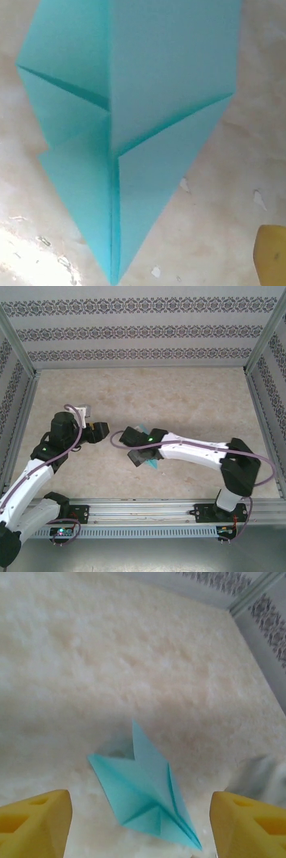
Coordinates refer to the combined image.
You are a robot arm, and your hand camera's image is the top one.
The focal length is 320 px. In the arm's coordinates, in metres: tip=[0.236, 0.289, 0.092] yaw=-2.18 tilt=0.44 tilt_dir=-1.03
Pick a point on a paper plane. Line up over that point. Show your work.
Paper plane: pixel (140, 70)
Going straight down, the gripper lands at: (94, 183)
Error right in the picture ≈ 0.026 m
Error up in the picture ≈ 0.059 m
Picture right, in the arm's axes = (cos(yaw), sin(yaw)) = (cos(-2.18), sin(-2.18)) = (-0.572, -0.820)
Picture up, in the arm's axes = (-sin(yaw), cos(yaw)) = (0.820, -0.572)
Move = error right × picture right + error up × picture up = 0.026 × (-0.572, -0.820) + 0.059 × (0.820, -0.572) = (0.034, -0.055) m
Goal = tip + move = (0.236, 0.289) + (0.034, -0.055) = (0.270, 0.234) m
Length of the move = √(0.034² + (-0.055)²) = 0.065 m
Lined up before the move (within 0.02 m)? 0.065 ≥ 0.02, so no
